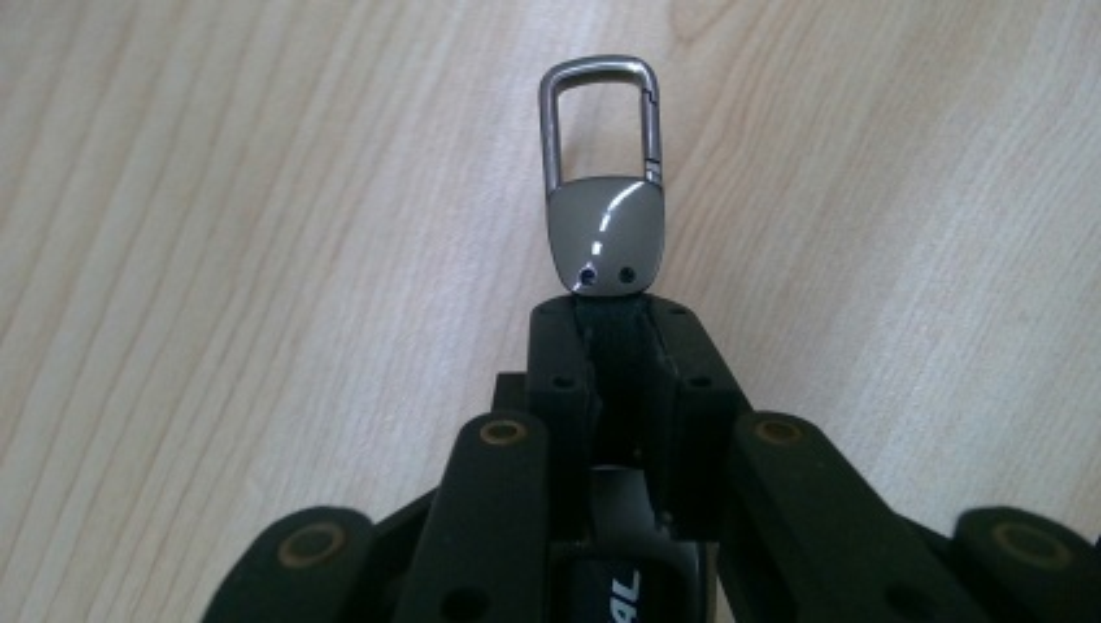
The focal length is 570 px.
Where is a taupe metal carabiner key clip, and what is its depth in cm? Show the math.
Location: (606, 211)
Edges: (597, 58), (608, 294)
Span in pixels = √((608 - 597)² + (294 - 58)²) = 236 px
Actual span ≈ 3.7 cm
Depth = focal length × actual span / span in pixels = 570 × 3.7 / 236 = 8.9 cm
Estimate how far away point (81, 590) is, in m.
0.134
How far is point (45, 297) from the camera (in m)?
0.131
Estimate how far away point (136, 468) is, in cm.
13.2
